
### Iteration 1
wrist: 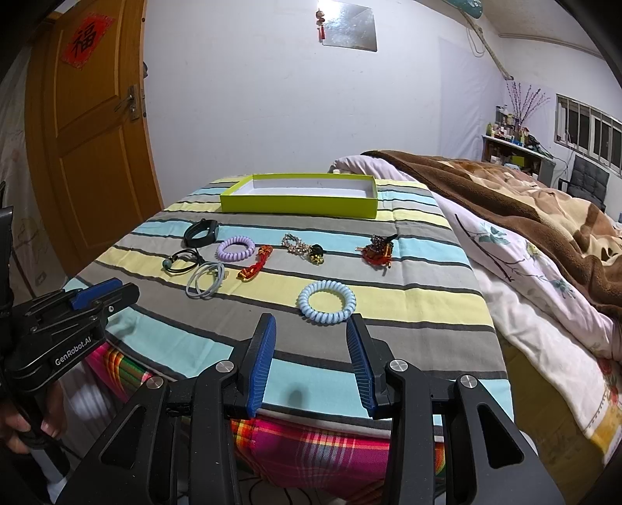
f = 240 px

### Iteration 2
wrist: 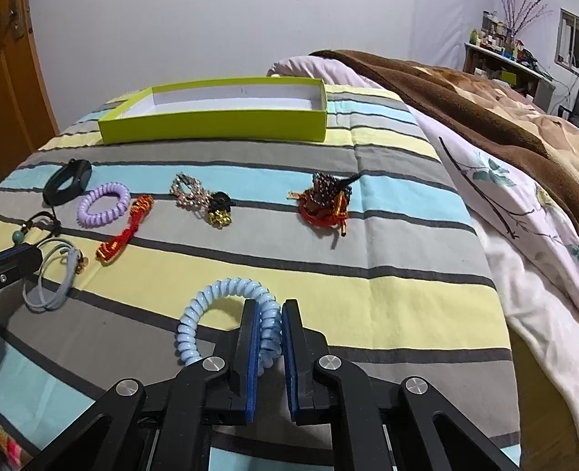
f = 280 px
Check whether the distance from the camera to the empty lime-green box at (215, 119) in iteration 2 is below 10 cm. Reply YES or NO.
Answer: NO

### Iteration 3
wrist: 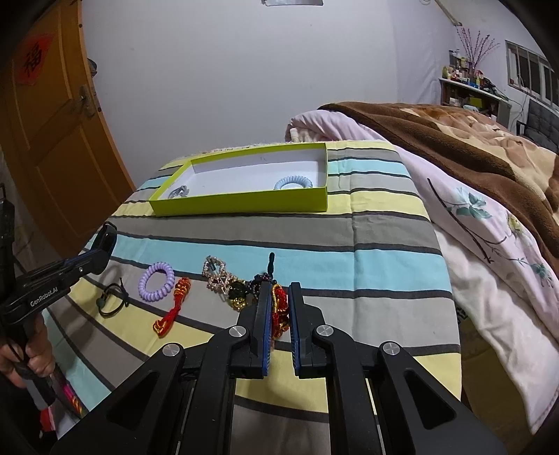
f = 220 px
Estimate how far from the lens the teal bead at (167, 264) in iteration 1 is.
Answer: 27.3 cm
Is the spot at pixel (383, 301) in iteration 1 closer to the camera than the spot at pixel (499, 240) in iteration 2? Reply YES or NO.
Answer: YES

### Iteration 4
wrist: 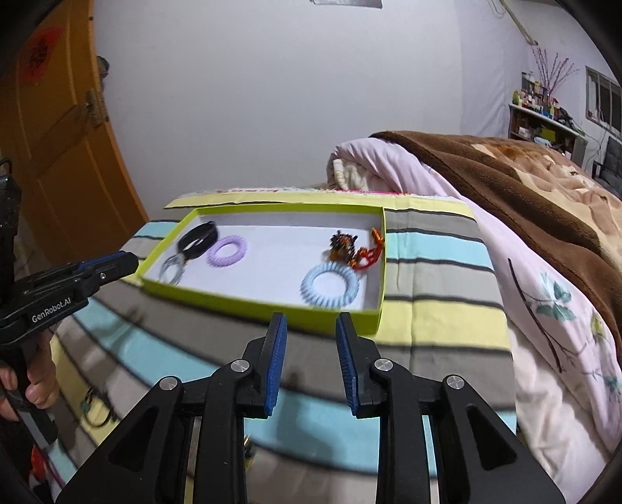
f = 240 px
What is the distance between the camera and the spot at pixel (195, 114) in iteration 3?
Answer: 107.9 cm
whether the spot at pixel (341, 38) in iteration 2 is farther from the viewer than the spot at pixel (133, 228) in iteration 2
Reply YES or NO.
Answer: YES

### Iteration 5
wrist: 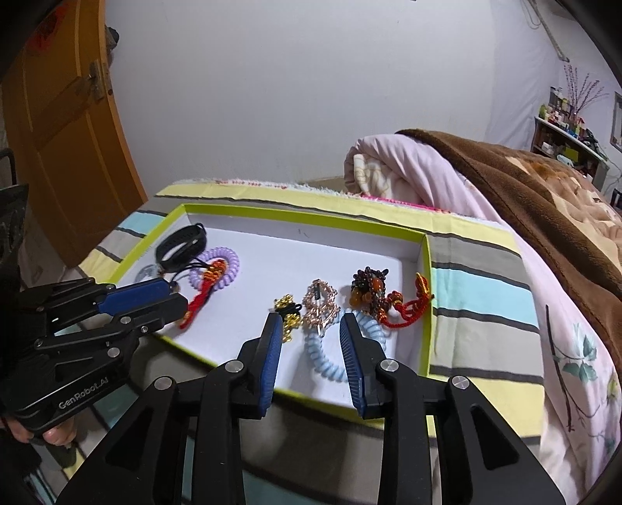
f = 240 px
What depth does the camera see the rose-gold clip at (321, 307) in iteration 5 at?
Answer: 17.2 cm
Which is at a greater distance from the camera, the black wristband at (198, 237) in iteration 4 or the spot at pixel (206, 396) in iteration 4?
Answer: the black wristband at (198, 237) in iteration 4
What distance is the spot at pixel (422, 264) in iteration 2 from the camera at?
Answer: 16.3 cm
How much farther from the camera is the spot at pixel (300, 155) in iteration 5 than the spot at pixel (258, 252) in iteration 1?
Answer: 86.8 cm
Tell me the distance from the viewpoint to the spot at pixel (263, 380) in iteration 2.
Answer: 11.4 cm
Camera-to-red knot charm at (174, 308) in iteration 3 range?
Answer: 18.4 cm
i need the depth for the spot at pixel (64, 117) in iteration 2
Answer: 95.8 cm
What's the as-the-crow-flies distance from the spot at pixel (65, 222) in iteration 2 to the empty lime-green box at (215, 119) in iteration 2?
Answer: 17.8 cm
